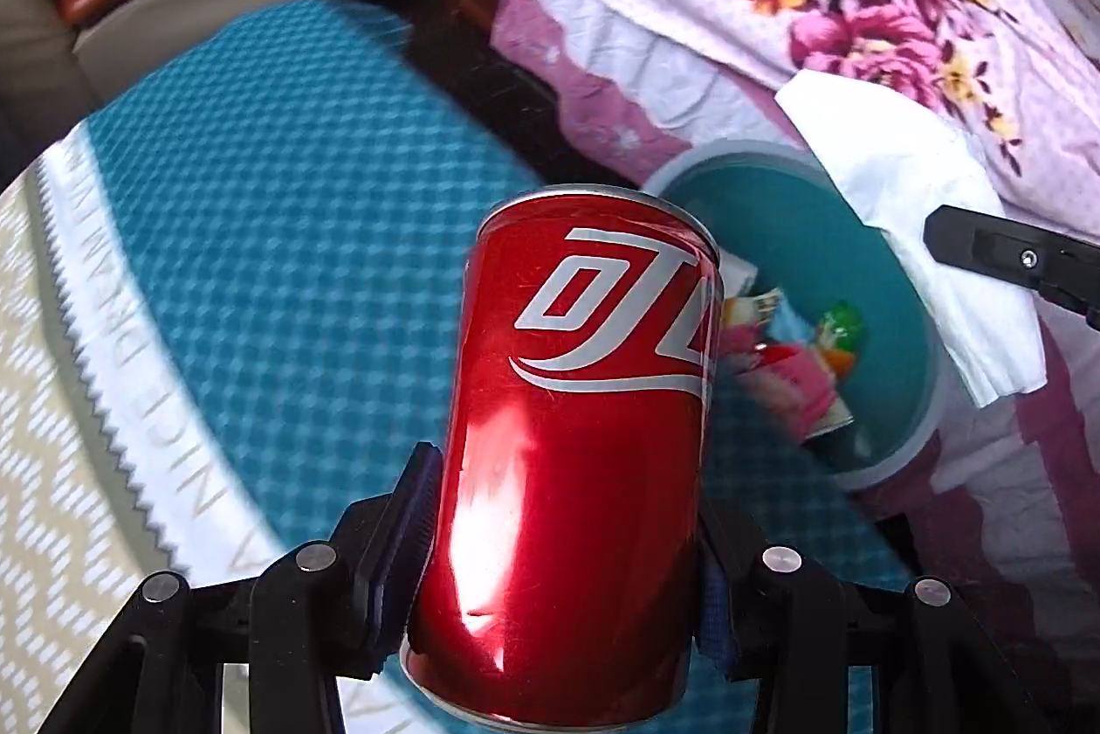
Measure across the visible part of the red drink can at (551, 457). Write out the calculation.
Real size ~ 4.2 cm
Edges: (446, 440), (697, 482)
Size in pixels = sqrt((697 - 446)**2 + (482 - 440)**2) = 254 px
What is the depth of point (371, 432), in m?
0.188
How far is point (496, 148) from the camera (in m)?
0.248
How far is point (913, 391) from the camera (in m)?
0.299
